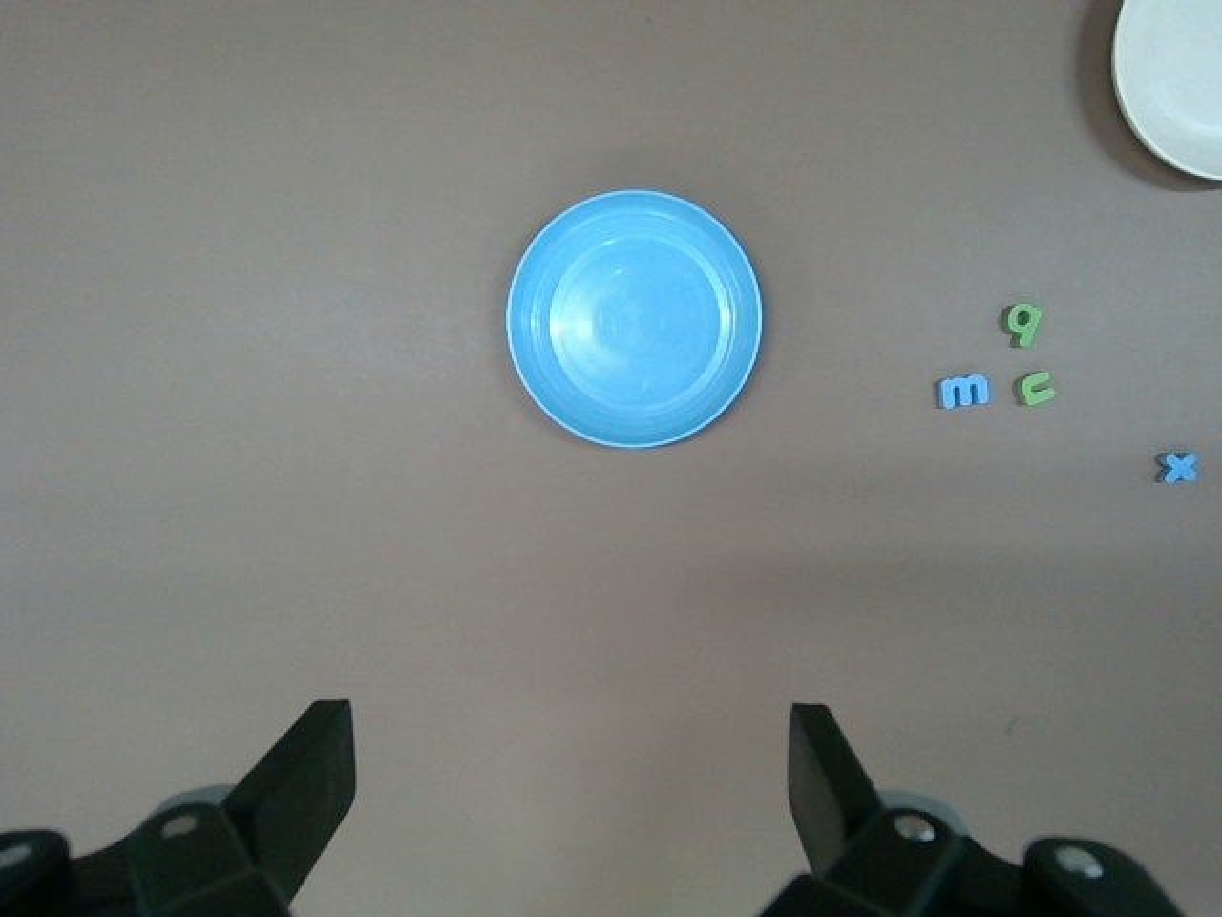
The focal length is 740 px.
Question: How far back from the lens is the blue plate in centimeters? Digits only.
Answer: 59.2

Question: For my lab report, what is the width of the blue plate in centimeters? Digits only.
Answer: 20.1

